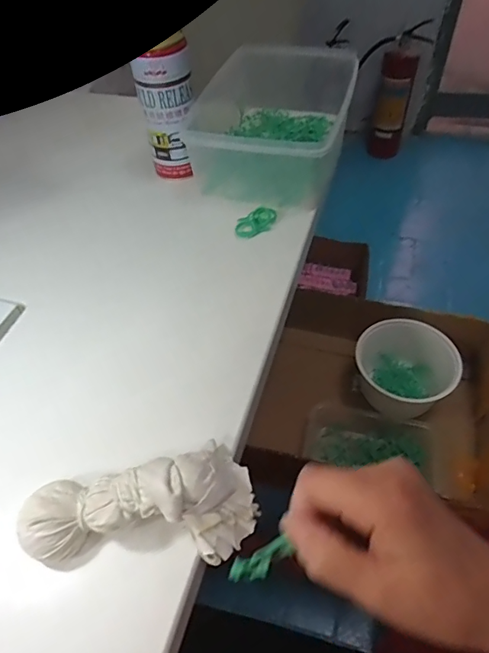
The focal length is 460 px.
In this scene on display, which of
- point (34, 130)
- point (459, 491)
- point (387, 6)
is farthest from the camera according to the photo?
point (387, 6)

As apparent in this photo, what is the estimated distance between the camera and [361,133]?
2021 millimetres

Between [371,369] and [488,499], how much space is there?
23.1cm

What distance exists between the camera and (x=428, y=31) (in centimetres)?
173.6

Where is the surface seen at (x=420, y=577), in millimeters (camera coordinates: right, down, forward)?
(80, 114, 208)

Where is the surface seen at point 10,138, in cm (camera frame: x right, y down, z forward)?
(-38.1, -30.6, 75.1)

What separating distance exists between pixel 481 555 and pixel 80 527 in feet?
0.794

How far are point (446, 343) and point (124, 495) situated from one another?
500 millimetres

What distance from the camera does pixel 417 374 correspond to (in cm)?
69.5

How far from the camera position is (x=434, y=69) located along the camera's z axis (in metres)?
1.905

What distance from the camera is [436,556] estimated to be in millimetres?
208

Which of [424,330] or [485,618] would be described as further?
[424,330]

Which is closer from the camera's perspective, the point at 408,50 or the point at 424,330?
the point at 424,330

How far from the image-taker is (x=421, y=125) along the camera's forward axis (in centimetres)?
210.5

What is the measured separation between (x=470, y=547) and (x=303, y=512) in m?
0.082

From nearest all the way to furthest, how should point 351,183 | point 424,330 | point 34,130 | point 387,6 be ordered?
point 424,330 < point 34,130 < point 387,6 < point 351,183

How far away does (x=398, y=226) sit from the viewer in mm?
2028

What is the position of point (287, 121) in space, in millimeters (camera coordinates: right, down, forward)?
(63, -299, 671)

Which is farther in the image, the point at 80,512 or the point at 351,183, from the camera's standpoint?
the point at 351,183

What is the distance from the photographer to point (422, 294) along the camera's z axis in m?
1.487

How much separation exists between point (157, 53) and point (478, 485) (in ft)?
2.101

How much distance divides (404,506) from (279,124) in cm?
59.3

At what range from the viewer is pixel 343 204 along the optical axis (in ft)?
6.986
